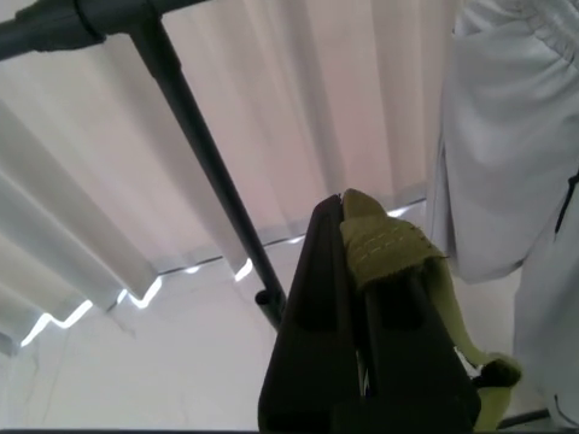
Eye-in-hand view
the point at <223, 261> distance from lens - 1.53 meters.
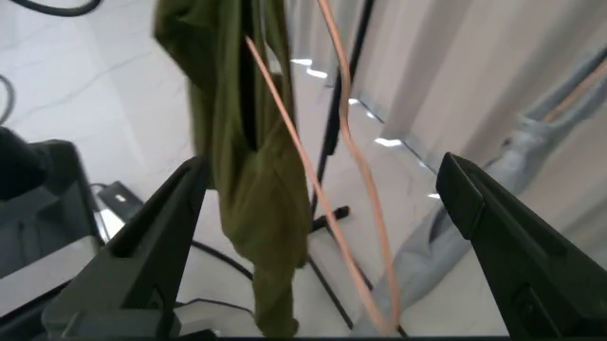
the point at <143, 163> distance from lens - 1.36 meters.
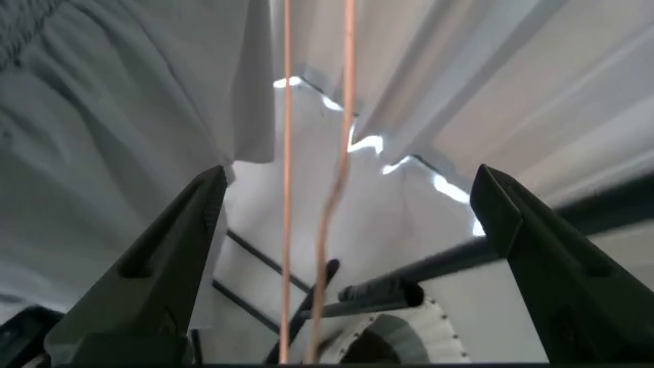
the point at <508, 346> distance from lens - 1.18 meters.
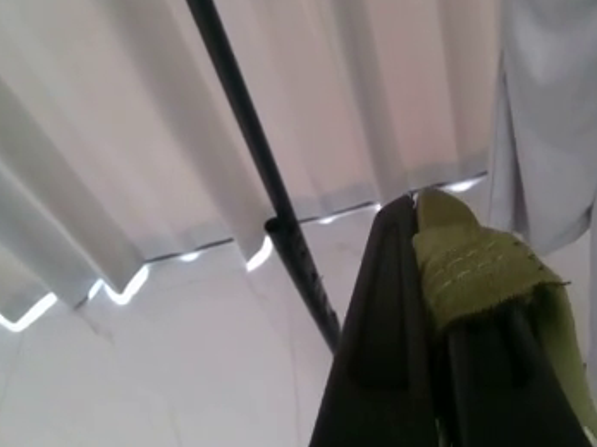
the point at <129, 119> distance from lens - 1.34 meters.
